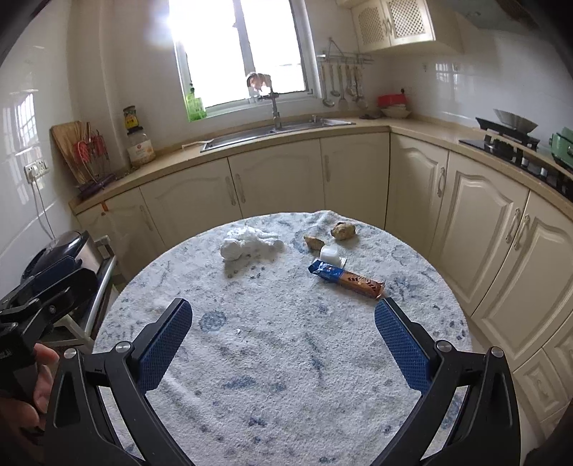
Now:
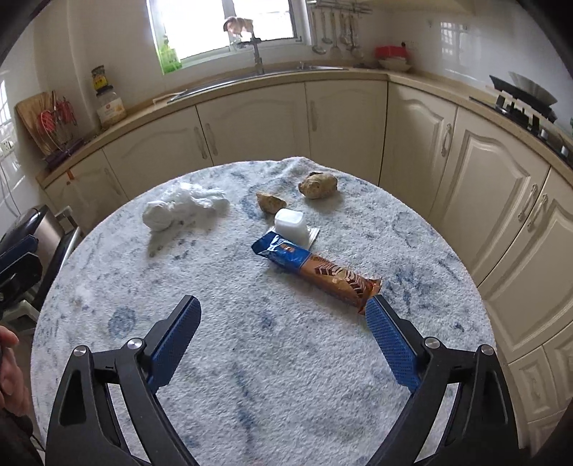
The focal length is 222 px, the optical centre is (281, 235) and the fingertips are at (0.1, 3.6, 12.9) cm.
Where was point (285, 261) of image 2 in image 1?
[330, 275]
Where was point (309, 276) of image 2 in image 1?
[344, 282]
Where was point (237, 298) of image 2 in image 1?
[302, 298]
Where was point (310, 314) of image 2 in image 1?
[347, 303]
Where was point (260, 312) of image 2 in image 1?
[317, 304]
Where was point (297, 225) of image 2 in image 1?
[334, 255]
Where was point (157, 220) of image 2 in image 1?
[232, 252]
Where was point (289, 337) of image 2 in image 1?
[336, 315]
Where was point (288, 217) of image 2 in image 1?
[328, 251]
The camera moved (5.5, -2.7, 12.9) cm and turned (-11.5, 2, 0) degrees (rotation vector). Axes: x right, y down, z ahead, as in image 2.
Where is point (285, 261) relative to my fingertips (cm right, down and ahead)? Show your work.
Match in image 1: (330, 275)
Lens distortion: too large to triangulate
Estimated depth ~ 18.1 cm
Right of the camera = (x - centre x) * depth / focal length = (285 - 281) * 18.1 / 222 = 0.3 cm
Down from the camera = (y - centre y) * depth / focal length = (261 - 235) * 18.1 / 222 = 2.1 cm
Offset = (right, down, depth) - fingertips = (0.3, 2.1, 18.1) - (0.1, 3.6, 12.9) = (0.2, -1.5, 5.2) cm
Between the fingers? no
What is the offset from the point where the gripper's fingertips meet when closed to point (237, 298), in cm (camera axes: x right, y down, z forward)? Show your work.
Match in image 1: (302, 298)
Lens distortion: small
With the camera's turn undone = (302, 298) rotated by (11.5, -2, 0) degrees = (294, 252)
Shift in x = 294 - 237 = 57 px
Pixels from centre = 294 - 281 = 13 px
Depth = (focal length * move right - pixels from centre * move ahead) / shift = (222 * 5.5 - 13 * 12.9) / 57 = (1221 - 167.7) / 57 = 1053.3 / 57 = 18.5 cm
Right of the camera ~ -3.8 cm
Down from the camera ~ 5.4 cm
Offset = (right, down, depth) - fingertips = (-3.8, 5.4, 18.5) - (0.1, 3.6, 12.9) = (-3.9, 1.8, 5.6) cm
Between the fingers? no
